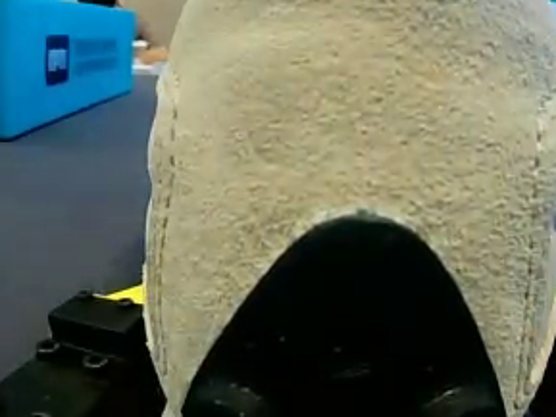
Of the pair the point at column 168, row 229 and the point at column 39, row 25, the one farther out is the point at column 39, row 25.
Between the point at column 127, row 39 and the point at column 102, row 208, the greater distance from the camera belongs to the point at column 127, row 39.
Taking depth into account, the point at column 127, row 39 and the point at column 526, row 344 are 70.1 centimetres apart.
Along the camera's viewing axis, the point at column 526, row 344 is 5.1 centimetres out.
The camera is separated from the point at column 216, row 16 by 5.4 centimetres.
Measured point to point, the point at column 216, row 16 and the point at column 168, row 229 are 3.2 centimetres apart.
